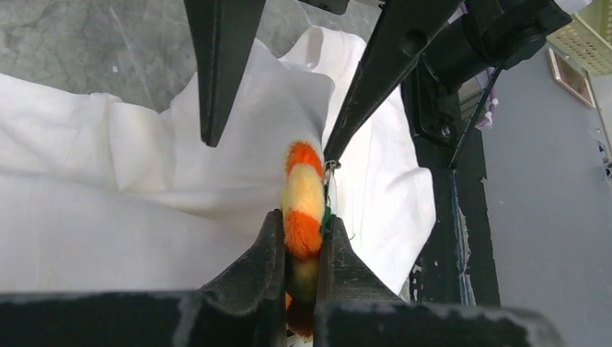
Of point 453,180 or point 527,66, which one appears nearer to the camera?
point 453,180

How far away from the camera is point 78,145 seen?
224 mm

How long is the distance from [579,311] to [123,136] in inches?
20.55

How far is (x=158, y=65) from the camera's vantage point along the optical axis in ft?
0.893

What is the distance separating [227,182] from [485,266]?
0.287 m

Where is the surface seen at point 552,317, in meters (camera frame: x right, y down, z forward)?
(0.273, 0.159, 0.419)

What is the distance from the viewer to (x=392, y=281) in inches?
12.02

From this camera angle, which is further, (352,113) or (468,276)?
(468,276)

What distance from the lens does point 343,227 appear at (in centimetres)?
12.6

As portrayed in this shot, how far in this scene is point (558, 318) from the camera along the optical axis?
0.424 meters

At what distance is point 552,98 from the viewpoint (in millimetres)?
649

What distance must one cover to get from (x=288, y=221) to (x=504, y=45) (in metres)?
0.342

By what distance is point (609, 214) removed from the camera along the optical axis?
616 millimetres

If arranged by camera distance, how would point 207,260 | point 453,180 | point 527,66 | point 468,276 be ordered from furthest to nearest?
point 527,66 → point 453,180 → point 468,276 → point 207,260

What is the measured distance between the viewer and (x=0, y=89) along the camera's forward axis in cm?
21.4

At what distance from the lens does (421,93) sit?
1.372 ft

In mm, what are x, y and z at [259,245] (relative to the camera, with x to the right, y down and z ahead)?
(-12, 19, 106)

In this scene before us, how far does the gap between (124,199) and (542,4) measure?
35.0cm

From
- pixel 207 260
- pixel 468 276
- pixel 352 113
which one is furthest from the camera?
pixel 468 276

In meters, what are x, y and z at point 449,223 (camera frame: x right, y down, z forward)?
(0.140, 0.048, 0.378)

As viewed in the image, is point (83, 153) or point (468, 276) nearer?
point (83, 153)

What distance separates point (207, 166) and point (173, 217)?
1.36 inches

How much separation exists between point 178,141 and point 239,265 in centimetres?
16.9
